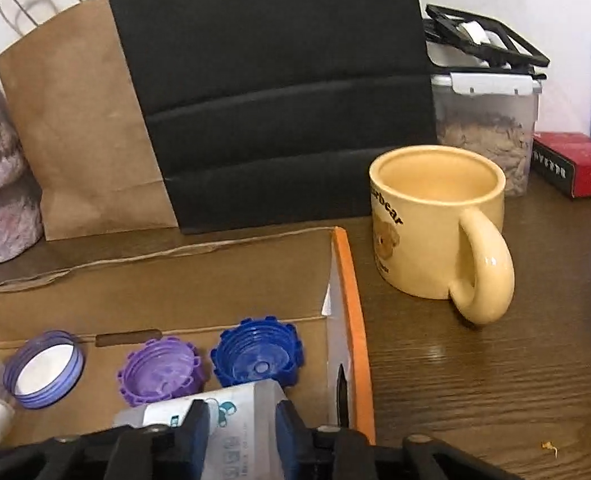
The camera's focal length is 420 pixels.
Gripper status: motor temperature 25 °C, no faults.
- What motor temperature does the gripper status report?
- 25 °C
- The point at [282, 104]: more than 9 inches from the lens or not? True or false?
- True
- Measure how far the point at [359, 138] and the spot near [150, 294] are from each other. Report lengths in inches.
- Between the point at [359, 138] and the spot near [150, 294], the distance is 8.5 inches.
- Find out if the point at [359, 138] is farther than 11 inches from the camera
True or false?
- True
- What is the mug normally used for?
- Drinking hot drinks
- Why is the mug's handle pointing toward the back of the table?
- It isn't; the mug's handle points toward the front right of the photo.
- How far away does the spot near [150, 294] sit from the point where this was shot? Report lengths in inches.
- The camera depth at the spot near [150, 294] is 10.7 inches.
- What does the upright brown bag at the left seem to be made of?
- It seems to be made of paper.
